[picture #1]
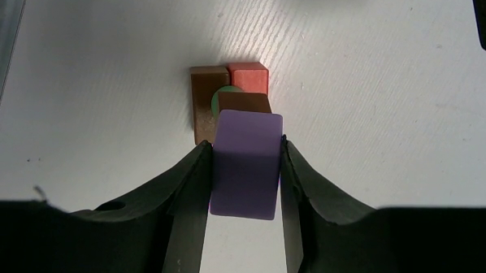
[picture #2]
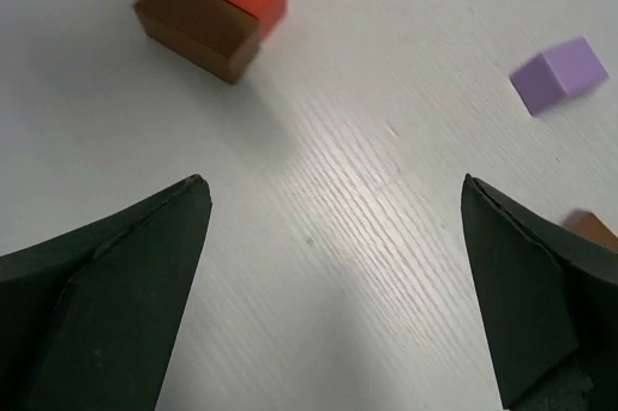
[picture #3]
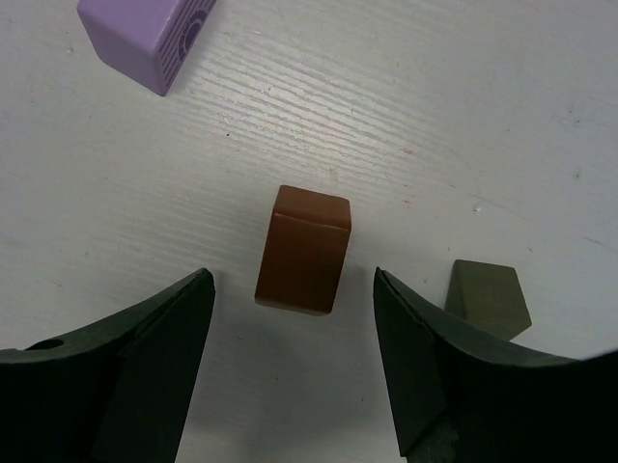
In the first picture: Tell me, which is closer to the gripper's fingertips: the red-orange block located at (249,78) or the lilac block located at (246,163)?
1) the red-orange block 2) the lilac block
2

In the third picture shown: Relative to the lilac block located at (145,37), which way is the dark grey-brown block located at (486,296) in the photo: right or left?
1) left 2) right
2

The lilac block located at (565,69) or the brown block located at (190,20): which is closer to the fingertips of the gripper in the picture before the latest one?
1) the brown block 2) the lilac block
1

